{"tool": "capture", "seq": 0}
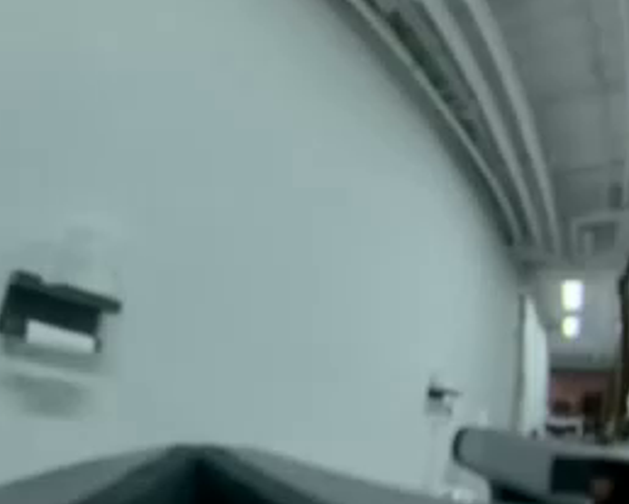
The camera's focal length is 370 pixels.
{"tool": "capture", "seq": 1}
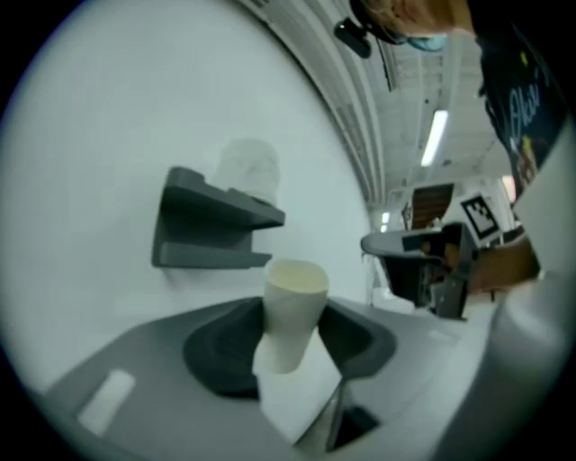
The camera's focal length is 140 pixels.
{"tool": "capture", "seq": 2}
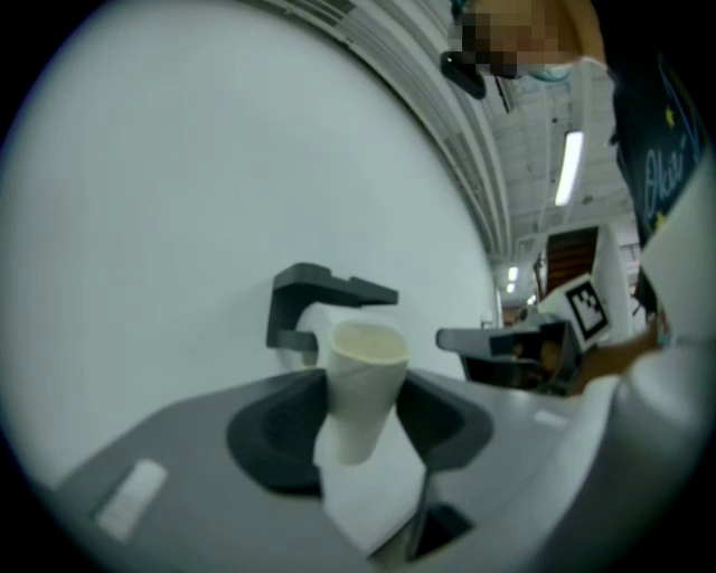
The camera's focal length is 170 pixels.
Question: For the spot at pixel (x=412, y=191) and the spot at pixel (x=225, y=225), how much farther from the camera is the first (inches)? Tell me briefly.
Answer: The gap is 16.9 inches.

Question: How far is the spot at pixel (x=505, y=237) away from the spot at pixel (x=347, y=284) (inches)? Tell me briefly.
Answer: They're about 136.6 inches apart.

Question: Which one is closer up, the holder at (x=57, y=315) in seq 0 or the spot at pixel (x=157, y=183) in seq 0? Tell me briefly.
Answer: The holder at (x=57, y=315) in seq 0 sits closer.

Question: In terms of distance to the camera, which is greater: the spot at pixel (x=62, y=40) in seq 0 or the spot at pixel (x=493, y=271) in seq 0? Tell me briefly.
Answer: the spot at pixel (x=493, y=271) in seq 0

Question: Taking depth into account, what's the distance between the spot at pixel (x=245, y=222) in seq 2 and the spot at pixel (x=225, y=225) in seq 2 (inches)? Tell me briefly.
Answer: Around 1.1 inches.

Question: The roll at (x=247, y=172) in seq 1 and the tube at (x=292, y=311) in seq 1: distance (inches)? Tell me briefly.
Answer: roughly 6.3 inches

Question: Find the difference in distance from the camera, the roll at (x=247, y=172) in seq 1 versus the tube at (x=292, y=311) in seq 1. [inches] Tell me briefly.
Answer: It's 3.5 inches farther away.

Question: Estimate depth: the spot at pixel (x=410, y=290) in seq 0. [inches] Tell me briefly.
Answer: I'd estimate 63.7 inches.

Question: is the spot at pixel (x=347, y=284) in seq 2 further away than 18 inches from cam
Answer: Nope

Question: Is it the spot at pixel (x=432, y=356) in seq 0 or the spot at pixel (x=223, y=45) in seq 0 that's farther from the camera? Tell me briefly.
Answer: The spot at pixel (x=432, y=356) in seq 0 sits farther back.

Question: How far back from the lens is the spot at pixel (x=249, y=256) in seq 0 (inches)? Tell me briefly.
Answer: Around 33.8 inches.

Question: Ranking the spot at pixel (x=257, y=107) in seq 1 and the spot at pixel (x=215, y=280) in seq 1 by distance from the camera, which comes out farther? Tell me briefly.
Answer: The spot at pixel (x=257, y=107) in seq 1, I'd say.

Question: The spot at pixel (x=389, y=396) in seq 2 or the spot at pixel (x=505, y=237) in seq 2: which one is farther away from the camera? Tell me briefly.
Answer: The spot at pixel (x=505, y=237) in seq 2 is farther.

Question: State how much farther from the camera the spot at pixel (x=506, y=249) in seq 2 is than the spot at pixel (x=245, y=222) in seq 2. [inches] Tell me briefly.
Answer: That's about 99.4 inches.

